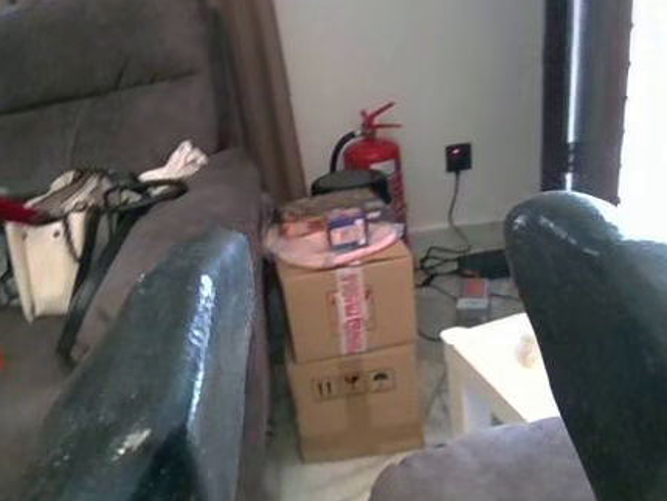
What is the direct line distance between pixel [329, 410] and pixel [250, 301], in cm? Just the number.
106.8
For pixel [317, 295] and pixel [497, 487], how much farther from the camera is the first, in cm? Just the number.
62.7
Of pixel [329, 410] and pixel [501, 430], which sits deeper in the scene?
pixel [329, 410]
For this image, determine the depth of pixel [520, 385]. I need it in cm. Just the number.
81.4
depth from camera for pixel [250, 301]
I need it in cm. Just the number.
9.1
